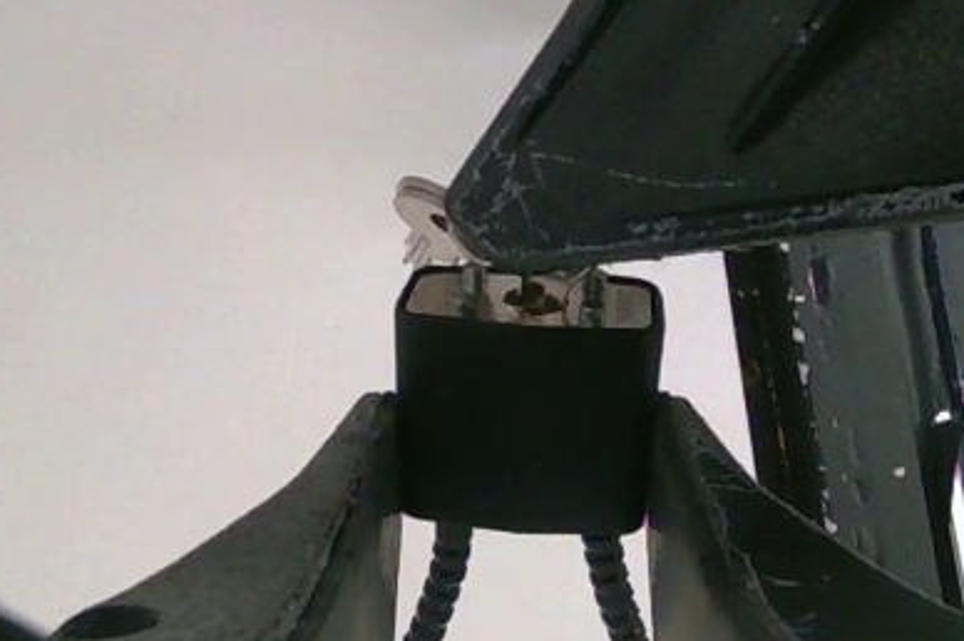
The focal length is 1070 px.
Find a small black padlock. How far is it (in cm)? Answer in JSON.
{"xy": [522, 351], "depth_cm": 13.0}
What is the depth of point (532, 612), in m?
0.343
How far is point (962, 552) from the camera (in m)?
0.383
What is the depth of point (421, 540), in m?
0.340
